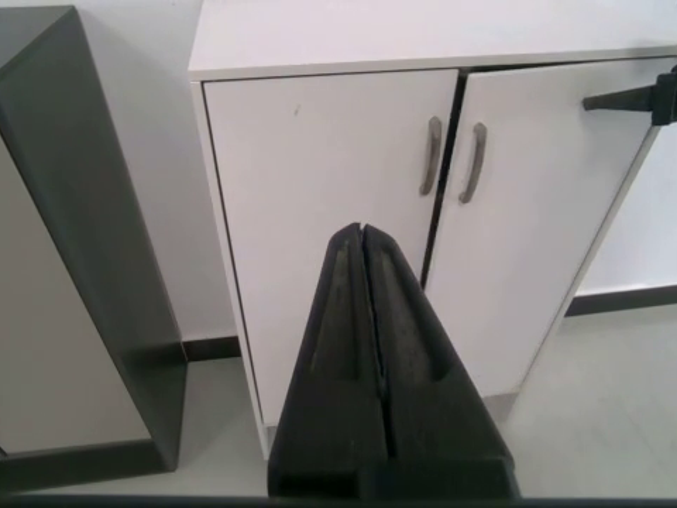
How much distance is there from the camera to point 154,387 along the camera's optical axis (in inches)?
30.93

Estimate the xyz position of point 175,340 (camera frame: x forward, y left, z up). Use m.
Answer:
(0.967, 0.344, -0.183)

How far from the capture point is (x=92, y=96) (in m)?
0.615

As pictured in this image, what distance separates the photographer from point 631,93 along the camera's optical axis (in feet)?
1.480

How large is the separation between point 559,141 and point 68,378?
0.699 m

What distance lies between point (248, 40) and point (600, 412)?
1043mm

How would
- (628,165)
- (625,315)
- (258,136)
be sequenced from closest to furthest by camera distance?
(258,136), (628,165), (625,315)

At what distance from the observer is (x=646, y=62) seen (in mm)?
478

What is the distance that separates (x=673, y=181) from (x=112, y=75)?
1.086 meters

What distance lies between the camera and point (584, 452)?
38.34 inches

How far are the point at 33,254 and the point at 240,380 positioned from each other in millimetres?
629

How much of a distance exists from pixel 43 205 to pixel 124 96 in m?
0.275

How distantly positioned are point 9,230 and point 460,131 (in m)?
0.476

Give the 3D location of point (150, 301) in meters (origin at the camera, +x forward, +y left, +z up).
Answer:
(0.800, 0.329, -0.083)

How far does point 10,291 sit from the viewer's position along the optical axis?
1.710 feet

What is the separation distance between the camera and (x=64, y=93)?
0.531 meters

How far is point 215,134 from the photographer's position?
1.416ft

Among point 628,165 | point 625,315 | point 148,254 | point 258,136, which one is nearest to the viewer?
point 258,136

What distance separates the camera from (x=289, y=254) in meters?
0.550

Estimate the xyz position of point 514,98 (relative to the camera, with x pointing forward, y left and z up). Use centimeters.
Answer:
(47.4, -17.5, 15.6)

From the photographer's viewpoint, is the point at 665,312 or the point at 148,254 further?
the point at 665,312

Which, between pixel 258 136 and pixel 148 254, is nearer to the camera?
pixel 258 136
